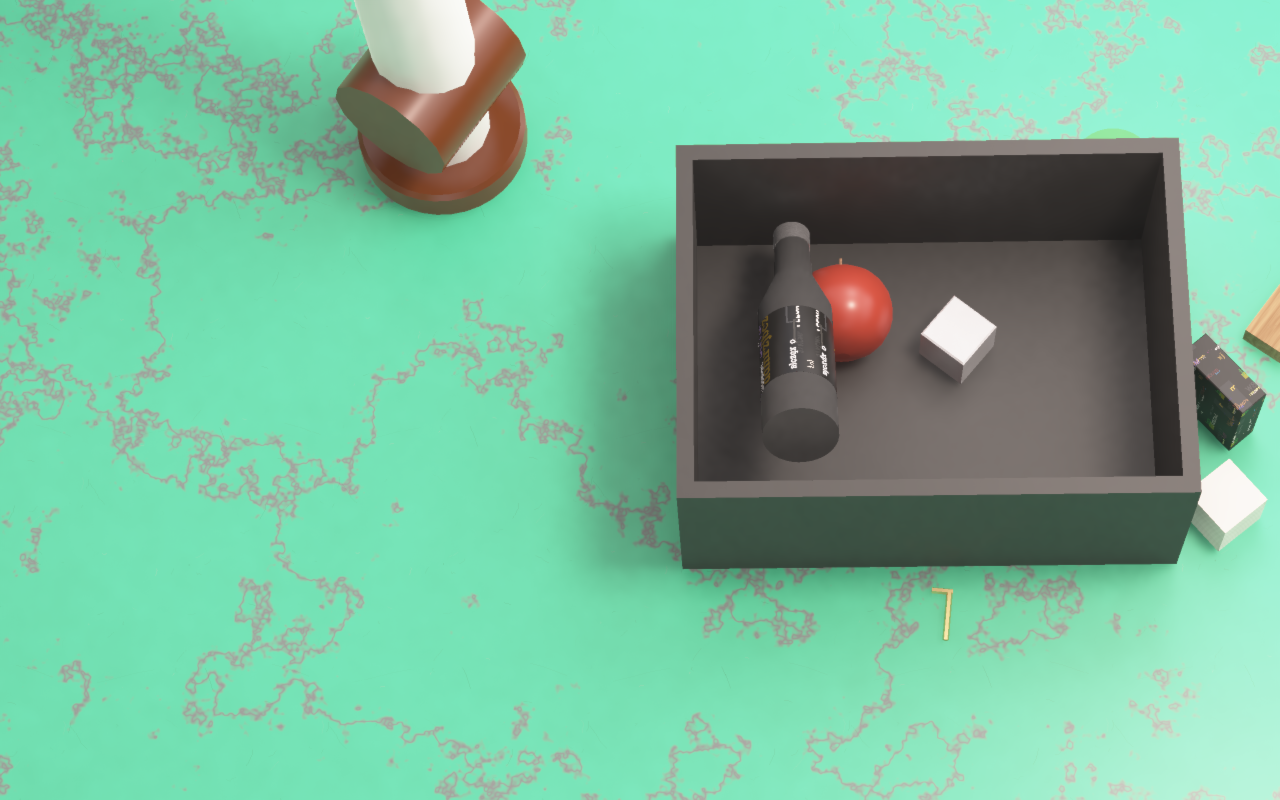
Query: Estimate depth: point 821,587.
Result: The camera is 2.67 m from point 821,587.
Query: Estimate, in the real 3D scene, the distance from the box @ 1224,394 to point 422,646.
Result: Somewhere around 0.67 m.
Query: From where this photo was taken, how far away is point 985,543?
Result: It's 2.62 m away.
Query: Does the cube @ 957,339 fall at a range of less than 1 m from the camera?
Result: Nope
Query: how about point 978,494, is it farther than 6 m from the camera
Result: Nope
